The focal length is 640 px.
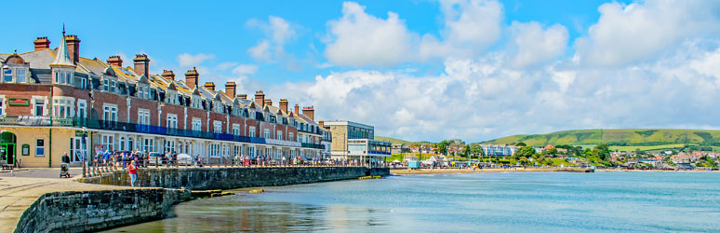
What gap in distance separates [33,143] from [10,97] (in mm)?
3601

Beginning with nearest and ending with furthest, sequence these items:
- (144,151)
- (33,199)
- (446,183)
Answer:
(33,199)
(144,151)
(446,183)

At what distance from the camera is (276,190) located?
1938 inches

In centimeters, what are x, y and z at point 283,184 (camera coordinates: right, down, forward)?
(-711, 625, 5931)

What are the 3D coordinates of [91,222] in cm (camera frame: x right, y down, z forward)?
(-915, 360, 2183)

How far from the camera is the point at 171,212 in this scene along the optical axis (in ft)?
95.3

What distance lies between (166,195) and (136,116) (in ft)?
69.8

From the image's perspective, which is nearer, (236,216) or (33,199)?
(33,199)

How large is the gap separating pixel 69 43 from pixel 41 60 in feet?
9.51

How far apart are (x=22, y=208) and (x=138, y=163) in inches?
827

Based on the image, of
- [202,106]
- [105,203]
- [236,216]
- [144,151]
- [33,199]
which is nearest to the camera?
[33,199]

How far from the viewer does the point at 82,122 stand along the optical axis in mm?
42156

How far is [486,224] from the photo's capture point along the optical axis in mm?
29328

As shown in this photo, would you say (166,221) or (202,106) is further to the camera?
(202,106)

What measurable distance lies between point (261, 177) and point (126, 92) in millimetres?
13112

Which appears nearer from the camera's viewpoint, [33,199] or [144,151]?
[33,199]

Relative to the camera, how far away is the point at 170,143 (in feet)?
182

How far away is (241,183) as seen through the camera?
50719mm

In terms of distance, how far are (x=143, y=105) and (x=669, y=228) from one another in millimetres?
39074

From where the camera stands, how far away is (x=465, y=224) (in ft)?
95.1

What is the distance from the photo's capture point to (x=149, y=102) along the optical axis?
52375 mm

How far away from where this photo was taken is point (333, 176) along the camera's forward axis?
75.0 m

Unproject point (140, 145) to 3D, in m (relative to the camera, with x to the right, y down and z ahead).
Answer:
(-17.47, 2.33, 50.88)
